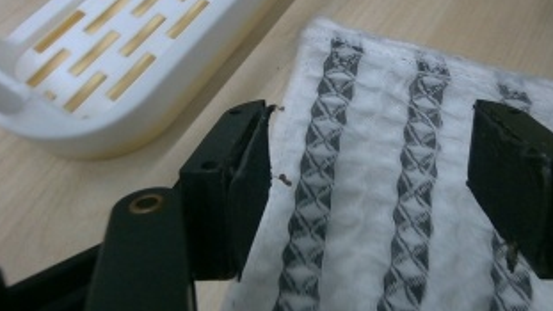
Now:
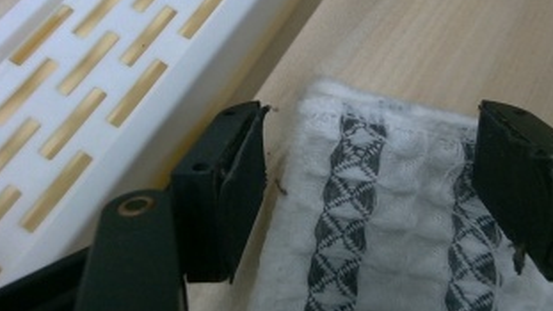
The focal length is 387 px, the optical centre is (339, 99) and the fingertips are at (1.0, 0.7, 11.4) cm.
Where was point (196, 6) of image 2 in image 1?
out of view
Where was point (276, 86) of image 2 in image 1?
[284, 26]
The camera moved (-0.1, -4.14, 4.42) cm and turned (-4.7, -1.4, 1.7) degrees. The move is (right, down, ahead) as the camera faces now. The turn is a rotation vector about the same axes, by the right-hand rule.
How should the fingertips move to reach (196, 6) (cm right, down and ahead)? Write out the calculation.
Match in image 1: out of view, so can't triangulate
Estimated depth ≈ 11.9 cm
Right of the camera = (x - centre x) × depth / focal length = (196 - 339) × 11.9 / 387 = -4.4 cm
Down from the camera = (y - centre y) × depth / focal length = (6 - 99) × 11.9 / 387 = -2.9 cm
From the fingertips = (right, down, depth) - fingertips = (-4.4, -2.9, 11.9) - (1.0, 0.7, 11.4) = (-5.4, -3.6, 0.5) cm
Would closing now pinch that exact spot? no
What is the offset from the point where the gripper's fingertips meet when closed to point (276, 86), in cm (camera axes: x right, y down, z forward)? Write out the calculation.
Match in image 1: (284, 26)
Lens distortion: small
Without the rotation = (284, 26) rotated by (4.7, 1.4, -1.7) degrees = (290, -6)
Shift in y = -6 - 86 = -92 px
Pixels from centre = -6 - 99 = -105 px
Depth = (focal length × move down - pixels from centre × move ahead) / shift = (387 × (-4.14) - (-105) × 4.42) / (-92) = (-1602.18 - (-464.1)) / (-92) = -1138.08 / (-92) = 12.4 cm
Right of the camera = (x - centre x) × depth / focal length = (276 - 339) × 12.4 / 387 = -2.0 cm
Down from the camera = (y - centre y) × depth / focal length = (86 - 99) × 12.4 / 387 = -0.4 cm
From the fingertips = (right, down, depth) - fingertips = (-2.0, -0.4, 12.4) - (1.0, 0.7, 11.4) = (-3.0, -1.1, 1.0) cm
Would closing now pinch that exact spot? maybe
